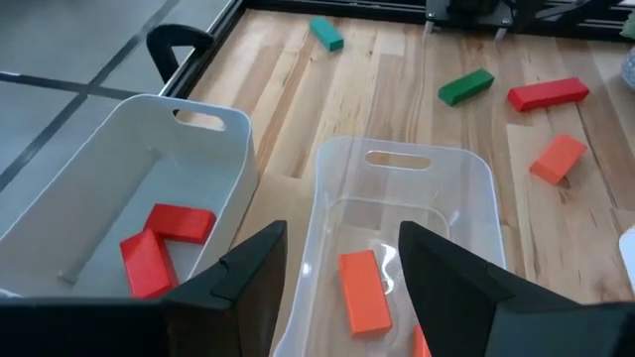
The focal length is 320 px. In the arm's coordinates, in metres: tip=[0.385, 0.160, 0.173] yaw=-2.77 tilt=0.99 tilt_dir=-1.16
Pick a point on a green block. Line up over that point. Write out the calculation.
Green block: at (470, 84)
Going straight down, the gripper lands at: (345, 341)
Gap right in the image: about 0.173 m
Gap up in the image: about 0.294 m
Image right, in the arm's axes = (cos(yaw), sin(yaw)) = (cos(-2.77), sin(-2.77)) = (-0.932, -0.363)
Image up, in the arm's axes = (-sin(yaw), cos(yaw)) = (0.363, -0.932)
Move = gap right * image right + gap up * image up = 0.173 * (-0.932, -0.363) + 0.294 * (0.363, -0.932) = (-0.055, -0.337) m
Goal = tip + move = (0.385, 0.160) + (-0.055, -0.337) = (0.330, -0.177) m
Distance to move = sqrt((-0.055)^2 + (-0.337)^2) = 0.341 m
Lined up to begin with (within 0.02 m)? 0.341 >= 0.02, so no
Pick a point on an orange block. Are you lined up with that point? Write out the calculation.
Orange block: at (367, 303)
Going straight down, the gripper lands at: (345, 341)
Gap right in the image: about 0.017 m
Gap up in the image: about 0.020 m
Image right, in the arm's axes = (cos(yaw), sin(yaw)) = (cos(-2.77), sin(-2.77)) = (-0.932, -0.363)
Image up, in the arm's axes = (-sin(yaw), cos(yaw)) = (0.363, -0.932)
Move = gap right * image right + gap up * image up = 0.017 * (-0.932, -0.363) + 0.020 * (0.363, -0.932) = (-0.009, -0.025) m
Goal = tip + move = (0.385, 0.160) + (-0.009, -0.025) = (0.376, 0.135) m
Distance to move = sqrt((-0.009)^2 + (-0.025)^2) = 0.027 m
Lined up (within 0.02 m)? 0.027 >= 0.02, so no
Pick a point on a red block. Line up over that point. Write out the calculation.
Red block: at (566, 90)
Going straight down, the gripper lands at: (345, 341)
Gap right in the image: about 0.287 m
Gap up in the image: about 0.280 m
Image right, in the arm's axes = (cos(yaw), sin(yaw)) = (cos(-2.77), sin(-2.77)) = (-0.932, -0.363)
Image up, in the arm's axes = (-sin(yaw), cos(yaw)) = (0.363, -0.932)
Move = gap right * image right + gap up * image up = 0.287 * (-0.932, -0.363) + 0.280 * (0.363, -0.932) = (-0.166, -0.365) m
Goal = tip + move = (0.385, 0.160) + (-0.166, -0.365) = (0.219, -0.205) m
Distance to move = sqrt((-0.166)^2 + (-0.365)^2) = 0.401 m
Lined up to begin with (within 0.02 m)? 0.401 >= 0.02, so no
